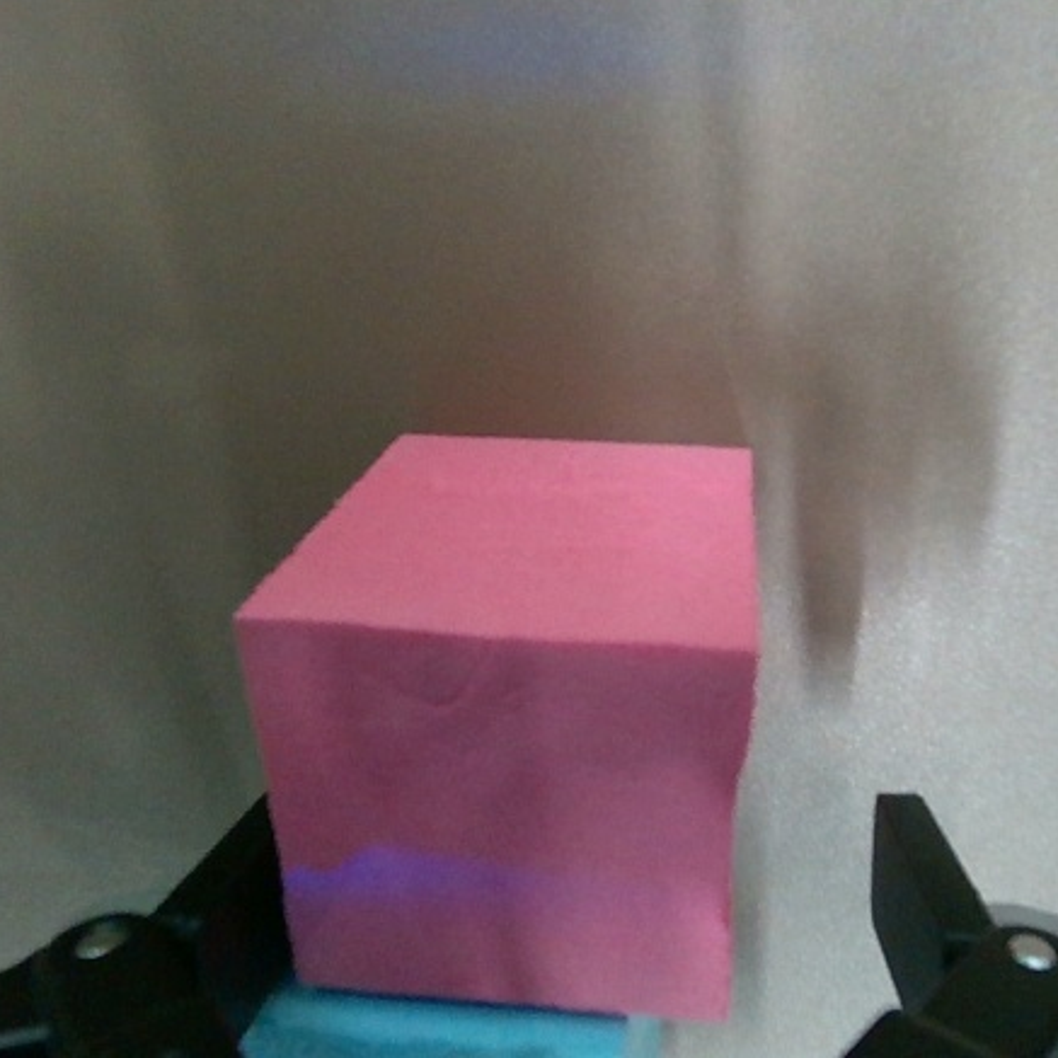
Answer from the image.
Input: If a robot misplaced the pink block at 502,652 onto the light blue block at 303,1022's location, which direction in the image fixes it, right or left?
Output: right
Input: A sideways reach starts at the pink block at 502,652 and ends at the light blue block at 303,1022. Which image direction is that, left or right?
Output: left
